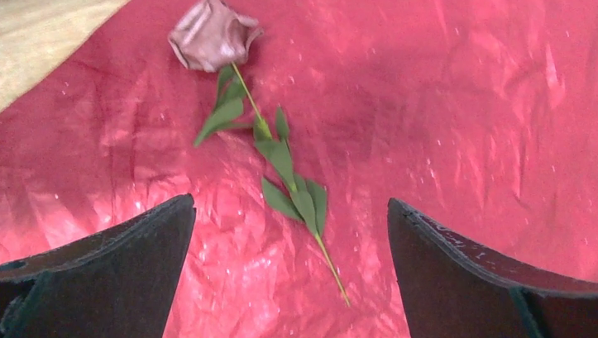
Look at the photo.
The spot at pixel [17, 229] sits 225 mm from the camera.
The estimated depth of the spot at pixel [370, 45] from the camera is 242 mm.
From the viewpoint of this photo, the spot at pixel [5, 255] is 228 mm away.
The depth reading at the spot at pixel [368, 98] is 244 mm.
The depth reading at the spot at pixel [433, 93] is 245 mm.
